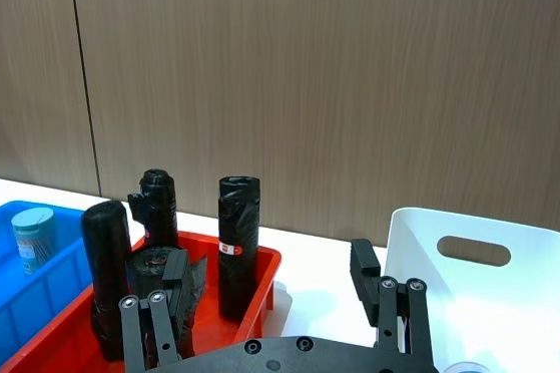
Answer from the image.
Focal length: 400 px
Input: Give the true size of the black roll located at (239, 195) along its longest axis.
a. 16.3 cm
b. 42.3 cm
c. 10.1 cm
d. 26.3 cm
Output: a
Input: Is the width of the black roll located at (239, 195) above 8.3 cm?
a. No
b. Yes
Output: a
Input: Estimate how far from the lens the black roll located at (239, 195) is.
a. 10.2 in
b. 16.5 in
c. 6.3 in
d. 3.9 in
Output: b
